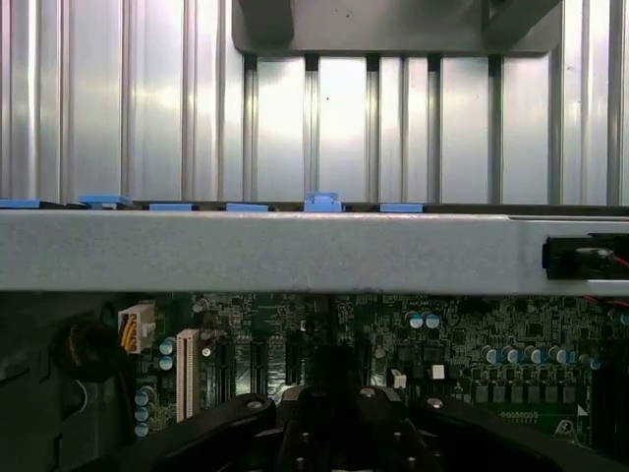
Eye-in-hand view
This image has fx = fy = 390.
Q: Which has more distance from the camera: the spot at <392, 254> or the spot at <30, 99>?
A: the spot at <30, 99>
Q: From the spot at <471, 192>, how far is the spot at <371, 14>?
A: 131 mm
Q: Is the separation between the spot at <218, 114> and the camera under 100 mm?
A: nope
Q: Find the distance between the spot at <346, 342> and the camera.
A: 230 mm
Q: What distance is the spot at <371, 14> from the camera at?
A: 245 mm
Q: Taking depth into account, what's the distance between the spot at <346, 342> and the spot at <392, 254>?
A: 161 mm
